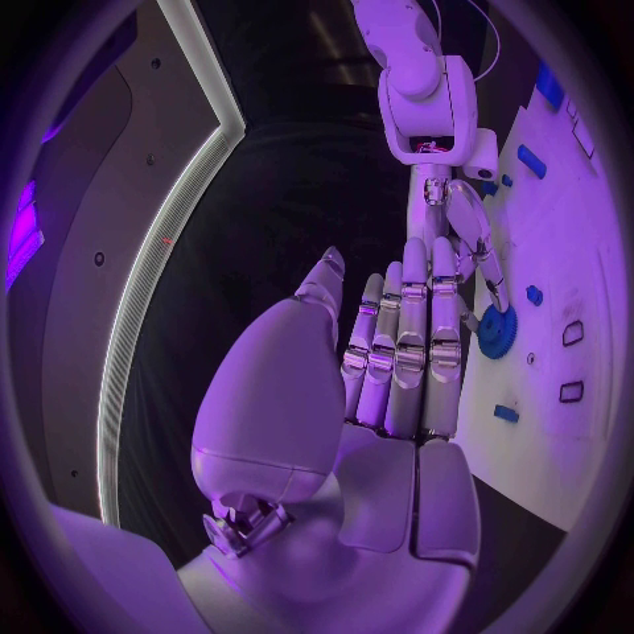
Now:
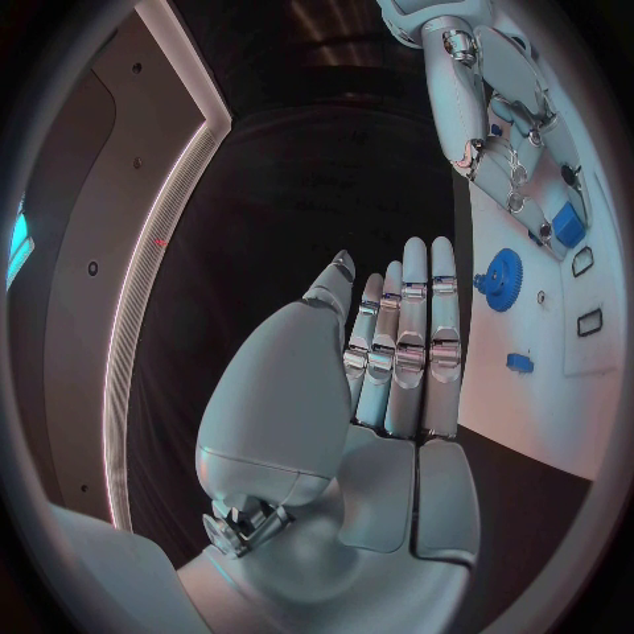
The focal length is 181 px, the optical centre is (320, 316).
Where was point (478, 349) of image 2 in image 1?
[470, 389]
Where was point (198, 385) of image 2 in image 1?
[198, 388]
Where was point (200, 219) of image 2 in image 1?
[208, 223]
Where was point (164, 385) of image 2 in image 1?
[163, 382]
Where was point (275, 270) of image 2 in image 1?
[280, 285]
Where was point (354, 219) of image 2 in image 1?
[361, 243]
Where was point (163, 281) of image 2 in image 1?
[168, 280]
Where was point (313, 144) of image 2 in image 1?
[325, 162]
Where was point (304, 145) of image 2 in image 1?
[316, 162]
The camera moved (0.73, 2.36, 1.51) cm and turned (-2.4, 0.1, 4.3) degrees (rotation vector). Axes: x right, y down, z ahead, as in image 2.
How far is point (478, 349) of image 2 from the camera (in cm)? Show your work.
Match in image 1: (470, 389)
Lens distortion: too large to triangulate
Estimated depth ≈ 19.0 cm
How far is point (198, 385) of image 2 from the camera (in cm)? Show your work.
Match in image 1: (198, 388)
Lens distortion: too large to triangulate
Estimated depth ≈ 60.5 cm
